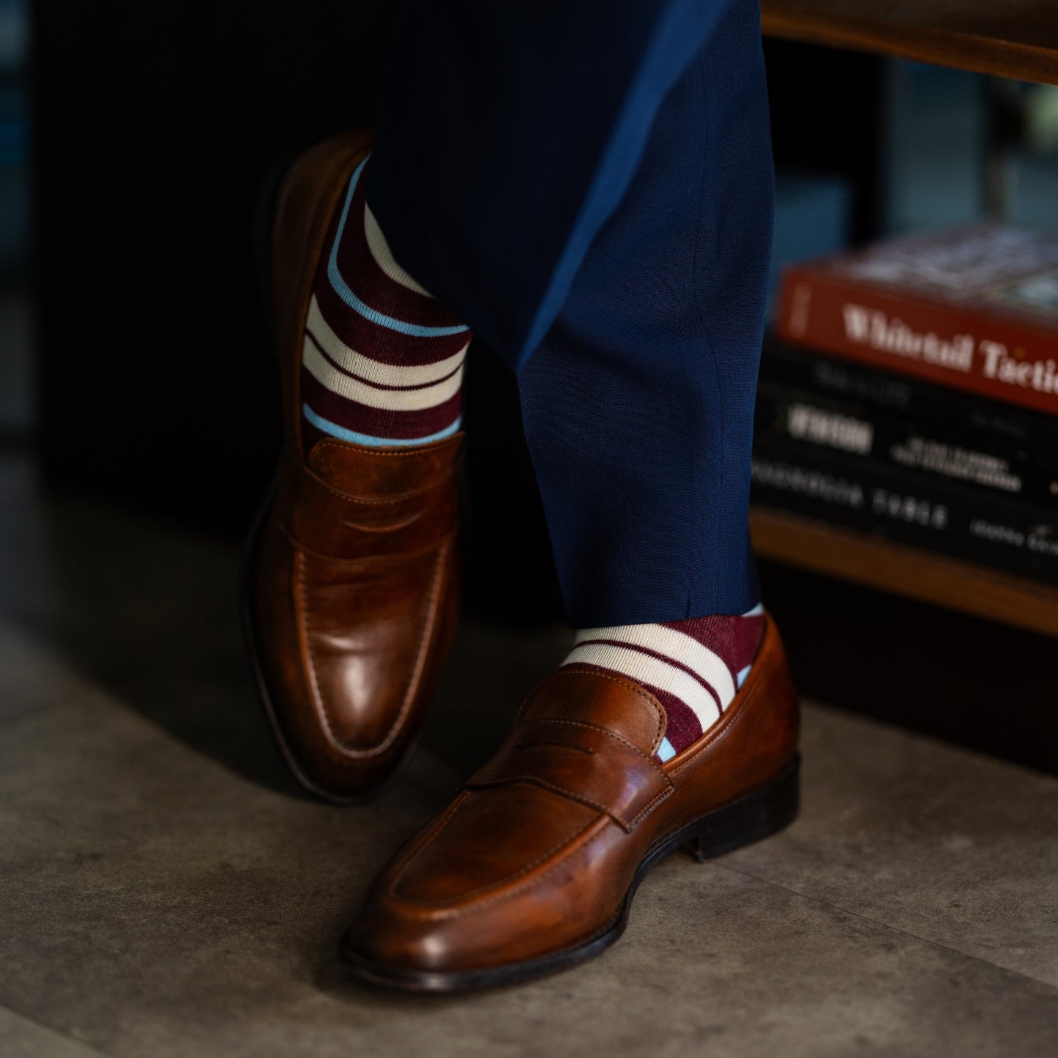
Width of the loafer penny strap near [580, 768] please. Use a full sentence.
The real-world width of the loafer penny strap near [580, 768] is close to 3.1cm.
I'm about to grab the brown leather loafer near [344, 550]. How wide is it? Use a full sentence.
The width of the brown leather loafer near [344, 550] is 8.8cm.
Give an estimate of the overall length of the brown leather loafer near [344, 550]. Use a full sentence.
In real life, the brown leather loafer near [344, 550] is about 28.1cm long.
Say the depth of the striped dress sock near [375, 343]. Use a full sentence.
The distance from the camera to the striped dress sock near [375, 343] is 100.3cm.
